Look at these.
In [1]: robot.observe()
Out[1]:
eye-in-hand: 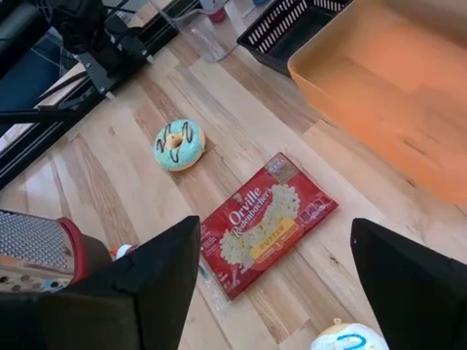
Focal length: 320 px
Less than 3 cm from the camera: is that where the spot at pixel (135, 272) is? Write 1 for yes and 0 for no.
0
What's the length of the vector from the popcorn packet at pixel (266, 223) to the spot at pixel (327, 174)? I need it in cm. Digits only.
9.5
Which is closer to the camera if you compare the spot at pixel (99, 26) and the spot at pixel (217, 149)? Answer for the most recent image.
spot at pixel (217, 149)
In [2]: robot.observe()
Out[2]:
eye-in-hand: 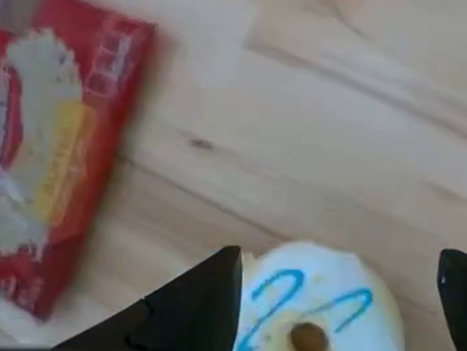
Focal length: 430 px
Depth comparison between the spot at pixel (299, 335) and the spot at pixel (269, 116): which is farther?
spot at pixel (269, 116)
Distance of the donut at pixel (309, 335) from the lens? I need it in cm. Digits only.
18.0
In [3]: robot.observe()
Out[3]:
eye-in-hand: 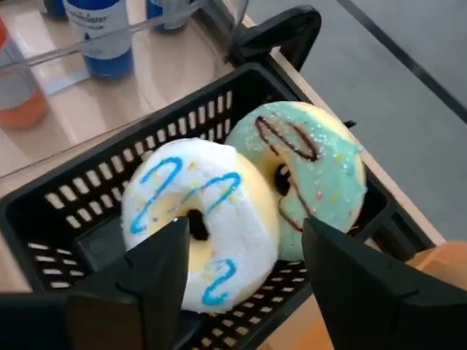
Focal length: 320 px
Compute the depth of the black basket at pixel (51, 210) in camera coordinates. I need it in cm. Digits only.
14.9
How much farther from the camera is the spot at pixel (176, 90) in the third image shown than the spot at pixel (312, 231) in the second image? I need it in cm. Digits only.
3.6
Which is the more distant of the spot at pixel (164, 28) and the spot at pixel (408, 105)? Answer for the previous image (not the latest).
spot at pixel (164, 28)
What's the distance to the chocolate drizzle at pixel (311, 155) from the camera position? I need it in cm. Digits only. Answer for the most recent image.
14.3
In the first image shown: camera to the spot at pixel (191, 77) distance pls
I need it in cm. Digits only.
56.2
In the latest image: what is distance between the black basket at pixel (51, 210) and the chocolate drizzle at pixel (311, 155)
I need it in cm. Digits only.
12.6
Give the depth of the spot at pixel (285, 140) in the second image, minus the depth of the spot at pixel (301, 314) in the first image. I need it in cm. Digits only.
-12.3
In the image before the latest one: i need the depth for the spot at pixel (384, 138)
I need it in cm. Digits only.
18.8
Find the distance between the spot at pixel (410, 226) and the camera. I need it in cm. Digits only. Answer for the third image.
19.0
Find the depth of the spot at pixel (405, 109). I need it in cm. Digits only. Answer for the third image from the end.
37.4
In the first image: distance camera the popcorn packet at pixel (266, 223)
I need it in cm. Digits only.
37.0
